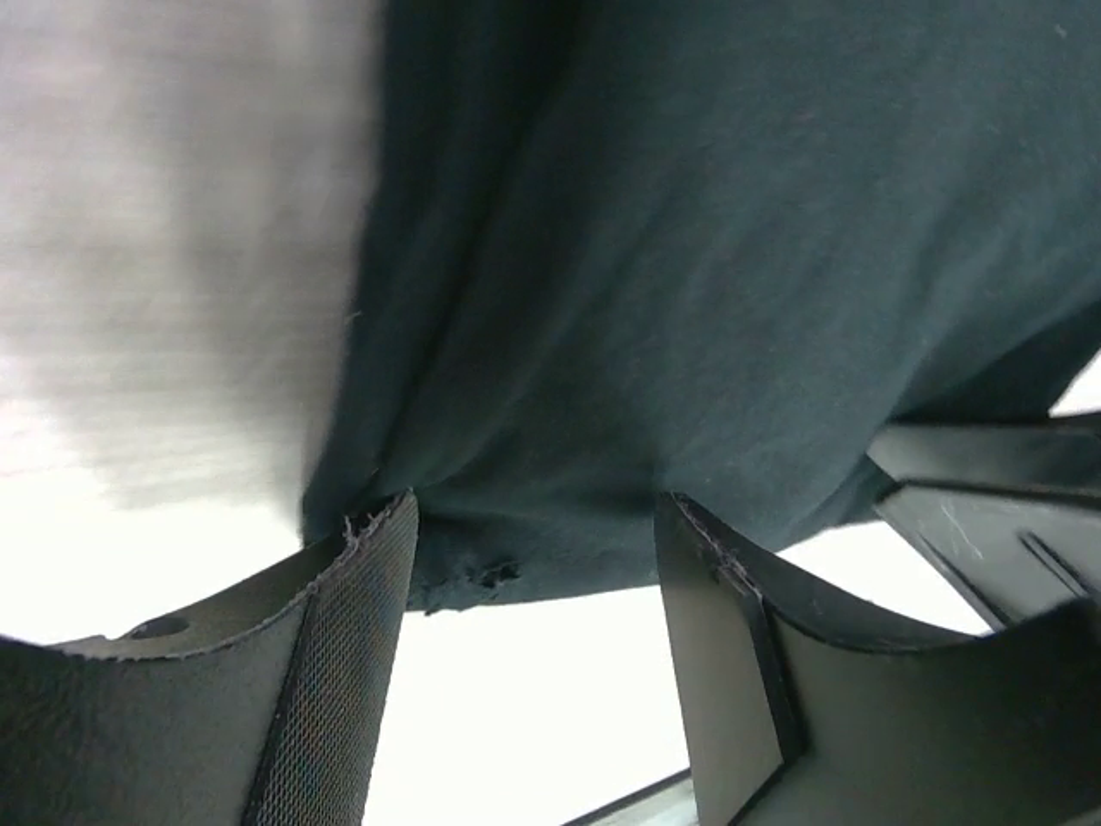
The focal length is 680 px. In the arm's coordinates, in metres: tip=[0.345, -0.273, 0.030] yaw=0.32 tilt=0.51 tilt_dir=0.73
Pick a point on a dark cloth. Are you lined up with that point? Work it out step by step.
Dark cloth: at (685, 241)
Spot straight below the gripper: (523, 480)
Gap right in the image: about 0.037 m
Gap up in the image: about 0.050 m
Image right, in the arm's axes = (cos(yaw), sin(yaw)) = (cos(0.32), sin(0.32)) = (0.949, 0.315)
Image up, in the arm's axes = (-sin(yaw), cos(yaw)) = (-0.315, 0.949)
Move = gap right * image right + gap up * image up = 0.037 * (0.949, 0.315) + 0.050 * (-0.315, 0.949) = (0.019, 0.059) m
Goal = tip + move = (0.345, -0.273) + (0.019, 0.059) = (0.364, -0.214) m
Length of the move = sqrt(0.019^2 + 0.059^2) = 0.062 m
Lined up (within 0.02 m)? 0.062 >= 0.02, so no
